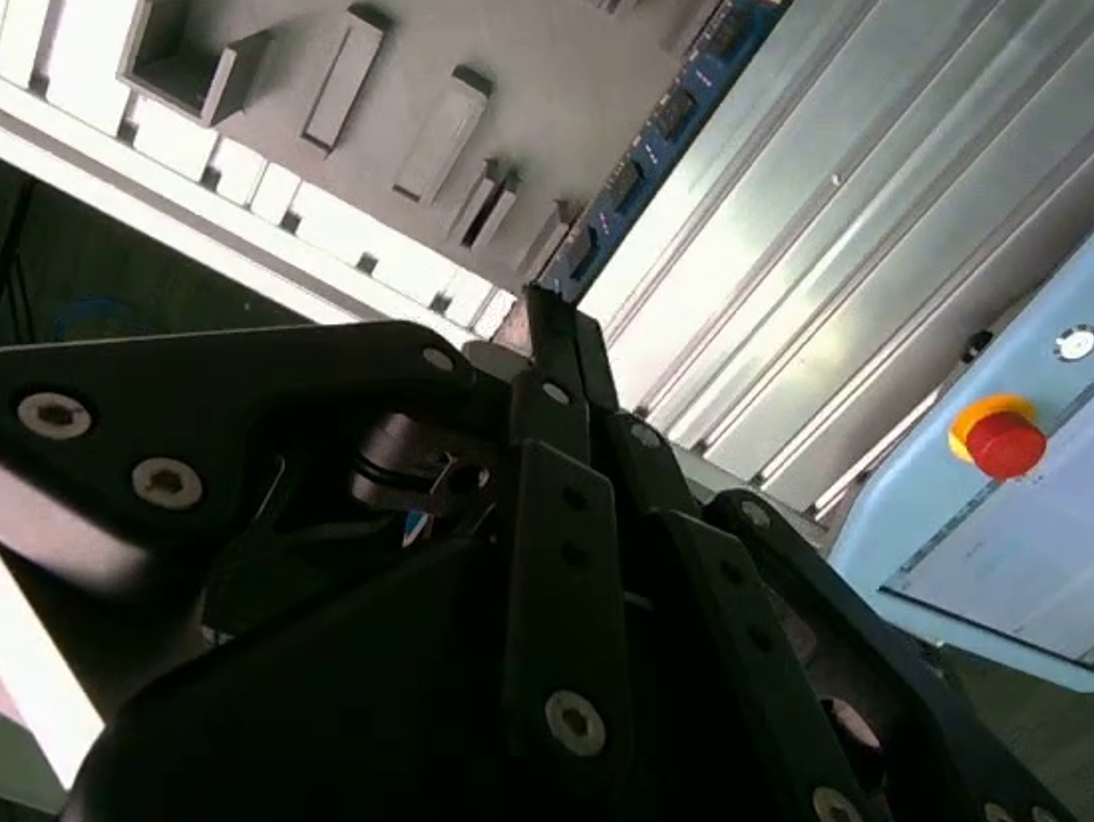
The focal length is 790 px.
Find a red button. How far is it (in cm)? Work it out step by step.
Position in the image: (1007, 446)
Opposite edges: (980, 420), (1030, 471)
Apparent span = √((1030 − 980)² + (471 − 420)²) = 71 px
Actual span ≈ 3.0 cm
Distance from the camera = focal length × actual span / apparent span = 790 × 3.0 / 71 = 33.4 cm
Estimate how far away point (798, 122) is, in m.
0.330
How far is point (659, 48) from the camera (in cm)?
31.2
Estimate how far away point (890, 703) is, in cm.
10.0
